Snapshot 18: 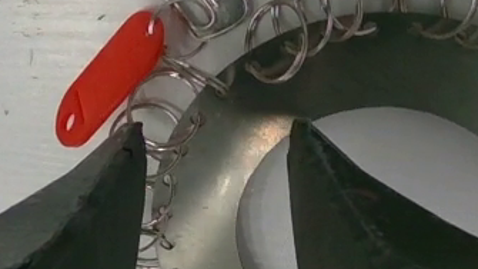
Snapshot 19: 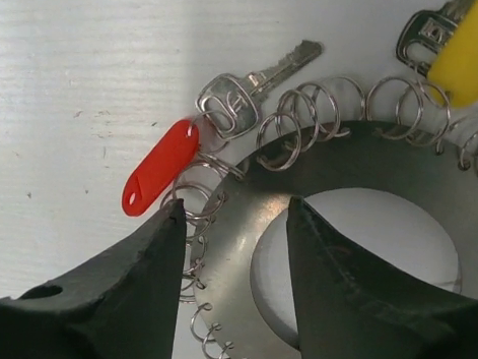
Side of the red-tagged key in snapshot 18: left.
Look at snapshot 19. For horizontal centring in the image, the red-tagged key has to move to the right.
